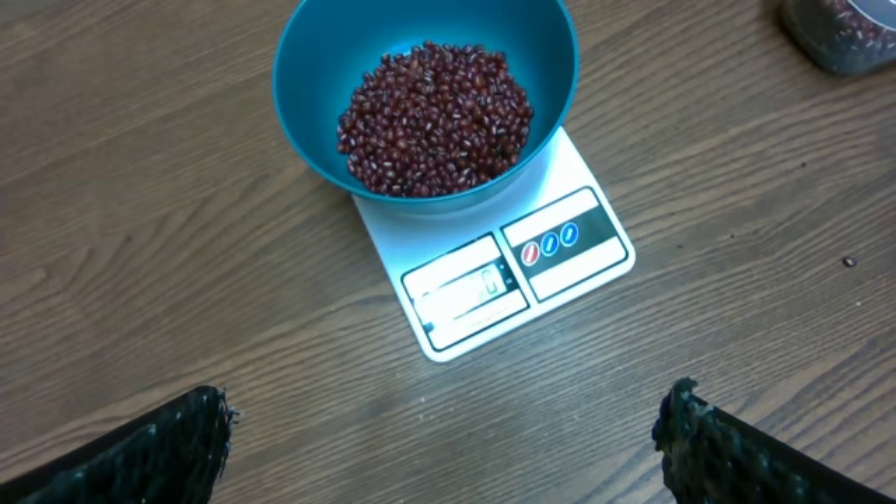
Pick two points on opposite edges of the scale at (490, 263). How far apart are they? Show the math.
Real span ≈ 15.2 cm
Edges: (392, 284), (601, 189)
Span in the image = √((601 - 392)² + (284 - 189)²) = 230 px
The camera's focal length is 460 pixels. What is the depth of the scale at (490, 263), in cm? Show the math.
Depth = focal length × real span / span in the image = 460 × 15.2 / 230 = 30.4 cm
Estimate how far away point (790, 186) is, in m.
0.31
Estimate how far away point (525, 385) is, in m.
0.29
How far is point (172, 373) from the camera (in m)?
0.31
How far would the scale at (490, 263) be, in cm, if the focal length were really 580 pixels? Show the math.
Depth = focal length × real span / span in the image = 580 × 15.2 / 230 = 38.3 cm
